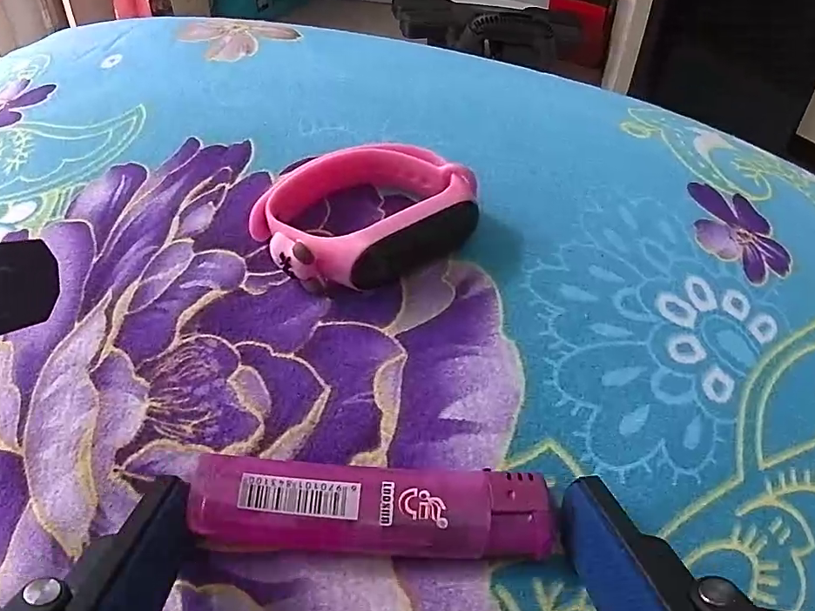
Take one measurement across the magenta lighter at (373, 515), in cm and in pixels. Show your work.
Physical size ≈ 2.0 cm
Opposite edges: (371, 557), (376, 467)
Apparent size = √((376 − 371)² + (557 − 467)²) = 90 px
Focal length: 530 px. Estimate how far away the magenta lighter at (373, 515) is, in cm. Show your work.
Depth = focal length × physical size ÷ apparent size = 530 × 2.0 ÷ 90 = 11.8 cm
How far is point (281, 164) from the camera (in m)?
0.187
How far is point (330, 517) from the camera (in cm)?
10.8
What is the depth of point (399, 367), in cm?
13.8
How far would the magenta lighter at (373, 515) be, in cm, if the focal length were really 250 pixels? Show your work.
Depth = focal length × physical size ÷ apparent size = 250 × 2.0 ÷ 90 = 5.6 cm
